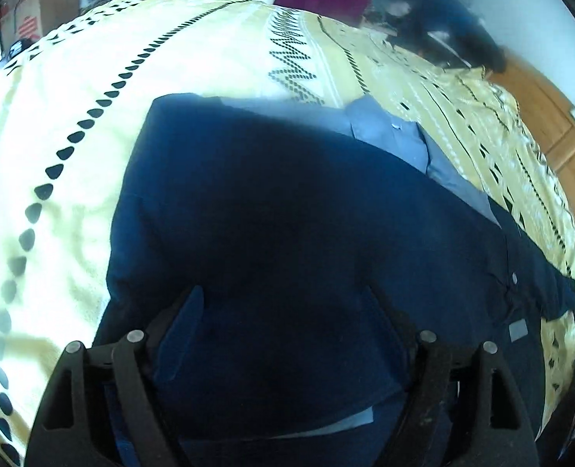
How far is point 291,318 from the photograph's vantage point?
13.2cm

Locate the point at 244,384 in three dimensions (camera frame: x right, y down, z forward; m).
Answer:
(-0.023, 0.083, 0.111)

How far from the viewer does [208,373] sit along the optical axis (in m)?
0.107

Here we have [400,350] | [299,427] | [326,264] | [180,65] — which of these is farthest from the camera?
[180,65]

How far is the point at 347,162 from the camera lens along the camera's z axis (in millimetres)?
199

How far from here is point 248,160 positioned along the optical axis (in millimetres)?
173

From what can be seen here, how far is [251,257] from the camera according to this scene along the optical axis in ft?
0.471

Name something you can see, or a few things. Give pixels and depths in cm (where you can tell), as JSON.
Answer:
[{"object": "orange-brown wooden panel", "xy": [558, 108]}, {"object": "dark navy fabric garment", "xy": [284, 229], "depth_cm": 15.7}]

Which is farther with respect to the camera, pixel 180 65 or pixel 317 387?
pixel 180 65

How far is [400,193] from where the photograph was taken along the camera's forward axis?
0.664 ft

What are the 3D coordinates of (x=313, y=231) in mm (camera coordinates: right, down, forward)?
(18, -1, 162)

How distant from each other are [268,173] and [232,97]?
131 millimetres

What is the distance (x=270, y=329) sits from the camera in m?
0.128

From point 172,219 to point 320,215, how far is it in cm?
10.1

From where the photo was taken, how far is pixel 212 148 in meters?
0.171

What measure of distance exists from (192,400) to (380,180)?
218 mm

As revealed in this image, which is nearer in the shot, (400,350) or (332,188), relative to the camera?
(400,350)

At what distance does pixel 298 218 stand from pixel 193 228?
7.1 centimetres
